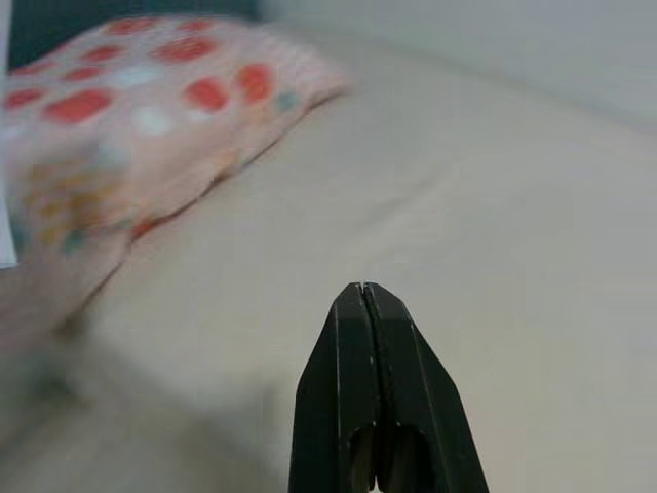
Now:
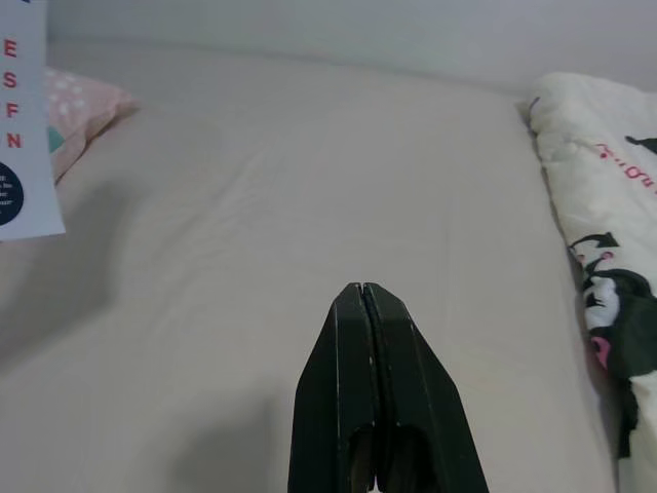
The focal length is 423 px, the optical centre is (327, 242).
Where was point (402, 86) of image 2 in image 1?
[595, 129]
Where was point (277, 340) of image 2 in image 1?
[464, 322]
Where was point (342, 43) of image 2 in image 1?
[541, 74]
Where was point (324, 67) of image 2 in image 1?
[517, 93]
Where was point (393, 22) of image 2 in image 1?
[604, 64]
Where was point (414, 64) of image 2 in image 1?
[611, 109]
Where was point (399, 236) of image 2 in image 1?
[583, 268]
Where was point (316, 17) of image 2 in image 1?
[524, 45]
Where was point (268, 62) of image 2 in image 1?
[463, 77]
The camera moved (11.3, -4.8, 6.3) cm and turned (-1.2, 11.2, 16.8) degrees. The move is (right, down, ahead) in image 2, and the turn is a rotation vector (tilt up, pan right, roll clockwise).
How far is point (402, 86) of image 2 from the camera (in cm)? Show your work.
In image 1: (595, 129)
Lens distortion: small
Without the rotation = (595, 129) rotated by (1.2, -11.2, -16.8) degrees = (453, 74)
Parallax in x = 453 - 402 = 51 px
Pixels from centre = 453 - 327 = 126 px
Depth = (focal length · move right - pixels from centre · move ahead) / parallax = (423 · 11.3 - 126 · 6.3) / 51 = (4779.9 - 793.8) / 51 = 3986.1 / 51 = 78.2 cm
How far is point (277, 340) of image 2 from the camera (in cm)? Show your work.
In image 1: (464, 322)
Lens distortion: small
Without the rotation = (464, 322) rotated by (1.2, -11.2, -16.8) degrees = (393, 280)
Parallax in x = 393 - 277 = 116 px
Pixels from centre = 393 - 327 = 66 px
Depth = (focal length · move right - pixels from centre · move ahead) / parallax = (423 · 11.3 - 66 · 6.3) / 116 = (4779.9 - 415.8) / 116 = 4364.1 / 116 = 37.6 cm
